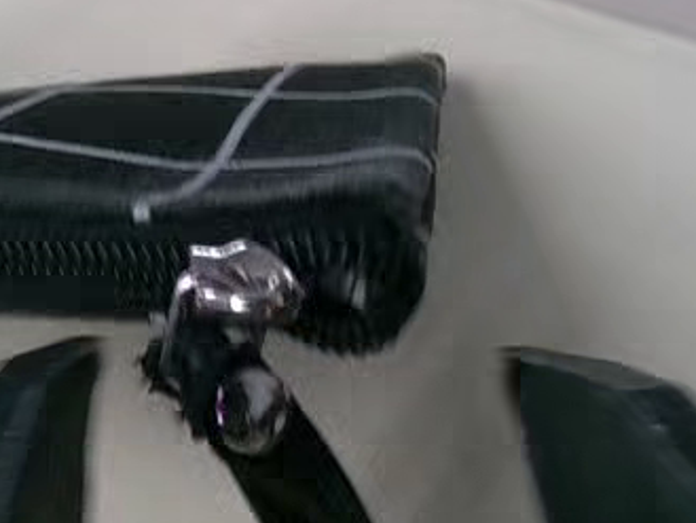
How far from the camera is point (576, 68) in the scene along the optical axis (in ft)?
0.709

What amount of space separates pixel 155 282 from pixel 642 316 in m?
0.110

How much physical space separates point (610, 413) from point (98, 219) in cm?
5.7

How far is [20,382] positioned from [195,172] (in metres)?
0.035

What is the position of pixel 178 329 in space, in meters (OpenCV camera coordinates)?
(-0.017, 0.007, 0.083)

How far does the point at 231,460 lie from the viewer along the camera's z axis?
0.086m

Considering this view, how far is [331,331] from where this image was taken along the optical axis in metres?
0.091

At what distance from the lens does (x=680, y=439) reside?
7.5 cm

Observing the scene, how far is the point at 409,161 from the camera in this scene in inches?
4.24

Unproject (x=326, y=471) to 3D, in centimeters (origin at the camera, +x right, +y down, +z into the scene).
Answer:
(-0.3, 2.4, 9.6)

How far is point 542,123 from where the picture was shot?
20.5cm

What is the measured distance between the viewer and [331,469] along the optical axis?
9.7 cm

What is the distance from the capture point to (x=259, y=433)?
8.2 centimetres

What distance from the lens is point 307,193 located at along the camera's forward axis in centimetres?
9.1

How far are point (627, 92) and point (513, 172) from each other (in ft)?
0.124

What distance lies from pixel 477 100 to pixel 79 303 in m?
0.141

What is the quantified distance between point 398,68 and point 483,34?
0.221ft

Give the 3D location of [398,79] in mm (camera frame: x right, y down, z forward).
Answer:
(9, -34, 160)
